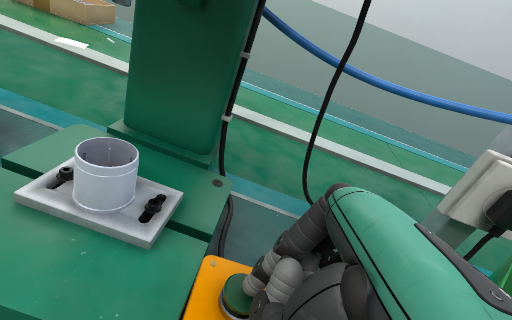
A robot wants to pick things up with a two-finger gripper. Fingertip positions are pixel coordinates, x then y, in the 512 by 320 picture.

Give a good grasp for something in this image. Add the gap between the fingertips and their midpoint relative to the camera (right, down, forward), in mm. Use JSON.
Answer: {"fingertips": [[40, 174], [163, 178]], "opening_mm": 90, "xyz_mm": [-124, 14, 223]}

